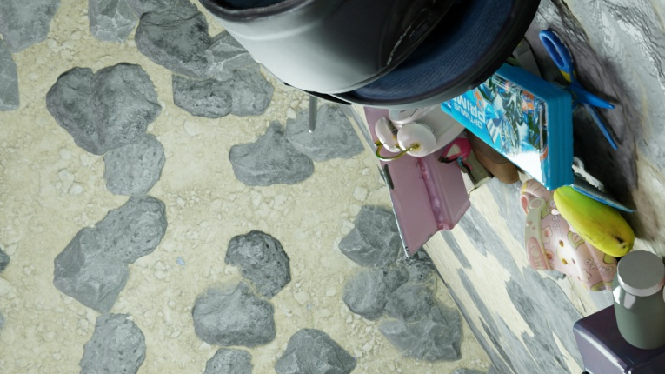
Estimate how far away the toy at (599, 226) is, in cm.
79.4
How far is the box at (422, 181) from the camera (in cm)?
114.6
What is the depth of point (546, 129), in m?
0.780
